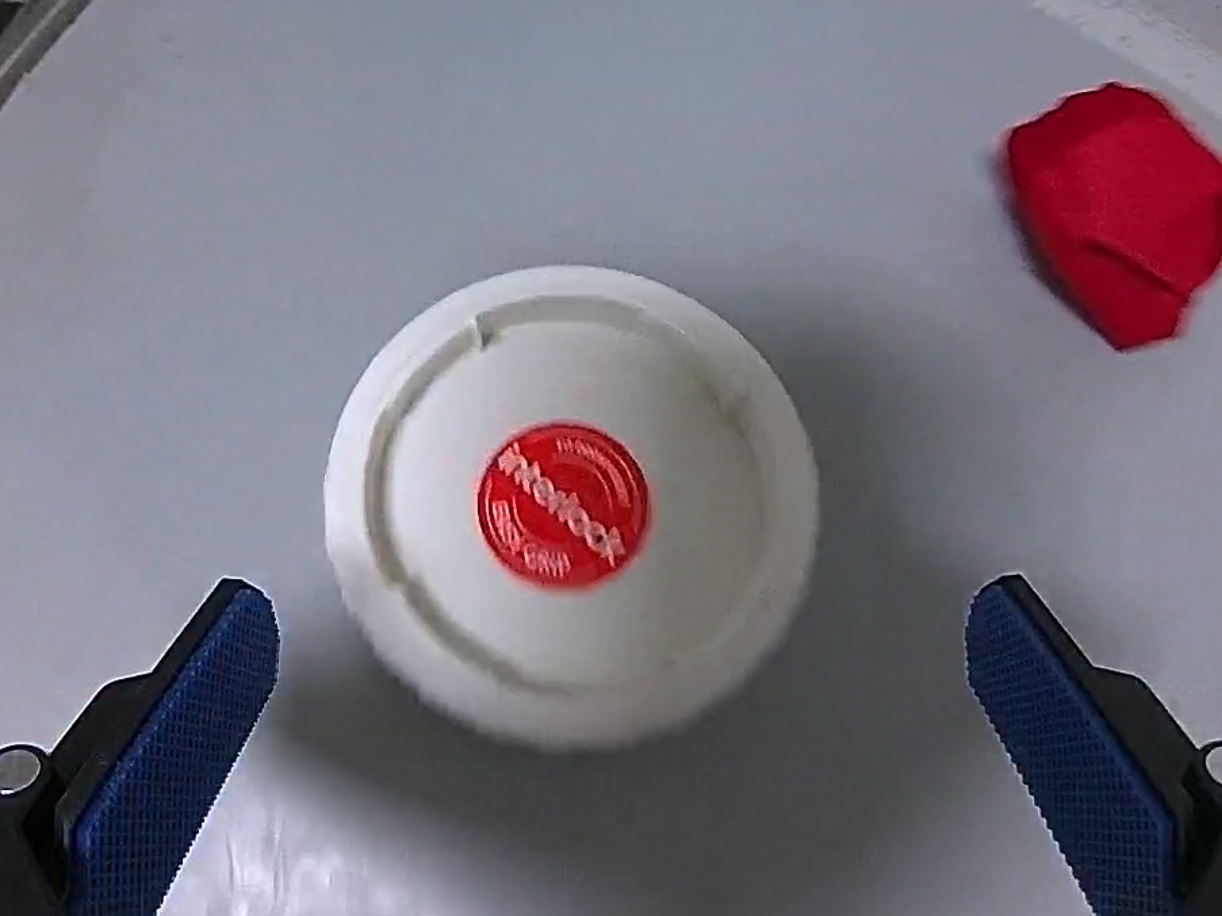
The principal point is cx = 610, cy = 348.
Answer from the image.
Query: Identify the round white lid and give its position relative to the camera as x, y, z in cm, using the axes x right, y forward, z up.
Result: (-1.0, 16.0, -2.4)
